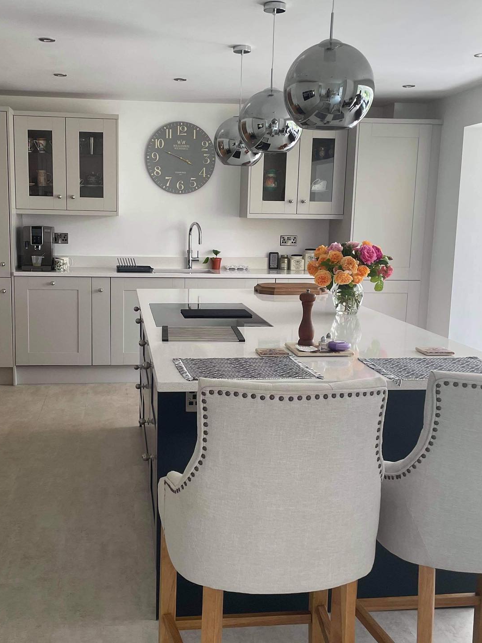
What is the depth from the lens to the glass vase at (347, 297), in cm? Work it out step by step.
Opposite edges: (331, 298), (363, 298)
True size parallel to the image plane ≈ 15.3 cm
Size in pixels = 363 - 331 = 32 px
Focal length ≈ 610 px
Distance = focal length · true size / size in pixels = 610 · 15.3 / 32 = 291.7 cm
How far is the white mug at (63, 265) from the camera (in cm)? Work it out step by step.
Opposite edges: (53, 264), (71, 264)
True size parallel to the image plane ≈ 15.4 cm
Size in pixels = 71 - 53 = 18 px
Distance = focal length · true size / size in pixels = 610 · 15.4 / 18 = 521.9 cm
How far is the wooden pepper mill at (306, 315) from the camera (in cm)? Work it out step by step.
Opposite edges: (307, 290), (305, 347)
True size parallel to the image plane ≈ 22.1 cm
Size in pixels = √((307 - 305)² + (347 - 290)²) = 57 px
Distance = focal length · true size / size in pixels = 610 · 22.1 / 57 = 236.5 cm
